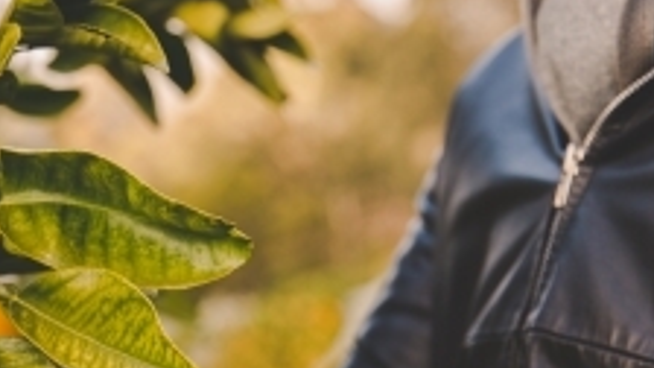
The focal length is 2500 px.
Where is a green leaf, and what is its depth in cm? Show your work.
Position in the image: (109, 223)
Opposite edges: (4, 188), (243, 261)
Size in pixels = √((243 - 4)² + (261 - 188)²) = 250 px
Physical size ≈ 9.2 cm
Distance = focal length · physical size / size in pixels = 2500 · 9.2 / 250 = 92.0 cm
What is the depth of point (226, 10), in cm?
118.1
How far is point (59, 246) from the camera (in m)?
0.925
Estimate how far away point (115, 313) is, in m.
0.900
